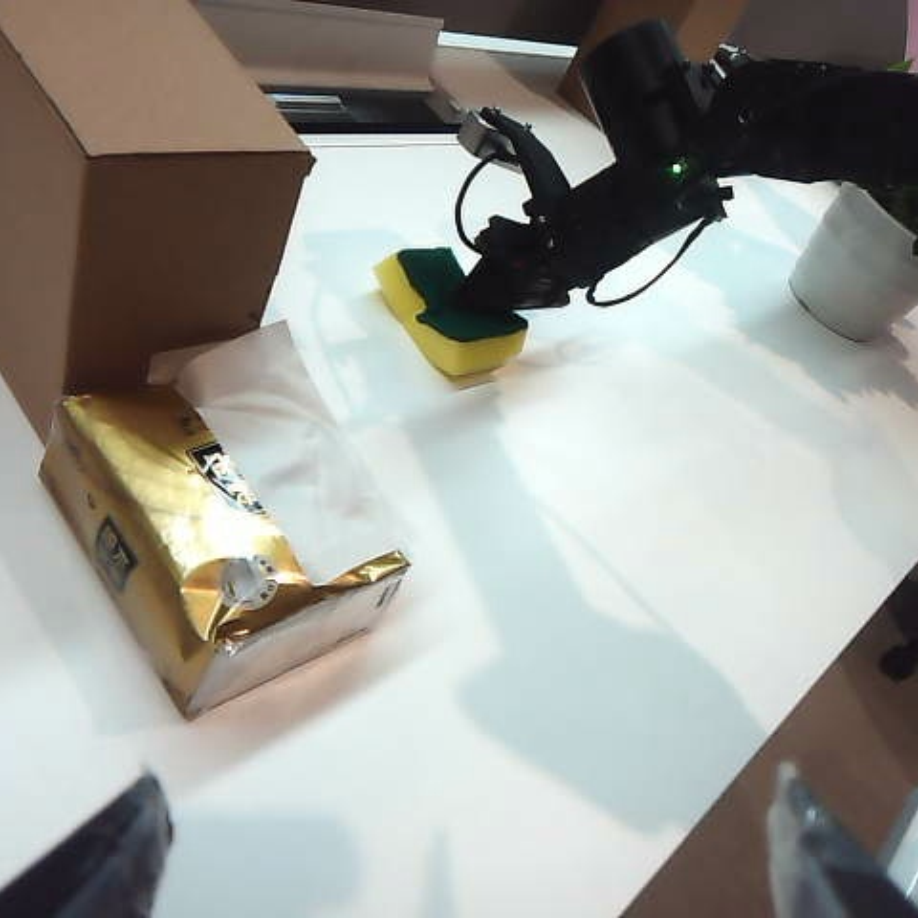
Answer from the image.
Question: Which side would I find the tissue pack on relative to my fingers, left or right?
Answer: left

Question: Operator question: how far should I jog the arm left/right and up/down to center on the brown cardboard box at pixel (x=117, y=173) (inches)? Digits only. Use signs: + is right and down.
Answer: (-5.8, -0.7)

